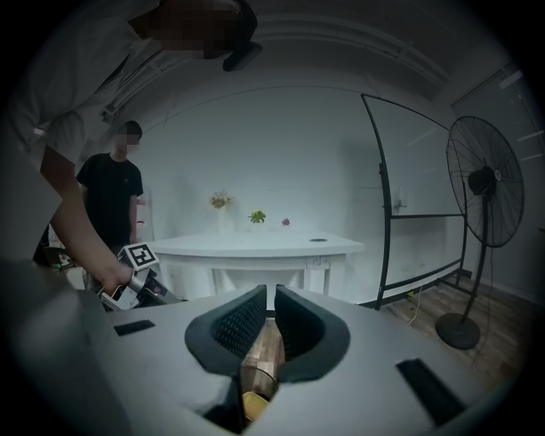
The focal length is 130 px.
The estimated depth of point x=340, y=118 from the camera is 91.9cm.
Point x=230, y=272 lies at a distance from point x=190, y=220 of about 58.2cm.
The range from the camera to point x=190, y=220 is 102.5cm.
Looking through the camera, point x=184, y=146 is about 103.4cm away.
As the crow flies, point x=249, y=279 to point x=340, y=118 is 162.9cm.
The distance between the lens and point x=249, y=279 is 100.2cm.
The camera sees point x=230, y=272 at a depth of 101.5cm.
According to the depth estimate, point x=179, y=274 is 106.0cm from the camera.
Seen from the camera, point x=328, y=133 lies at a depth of 92.9cm.
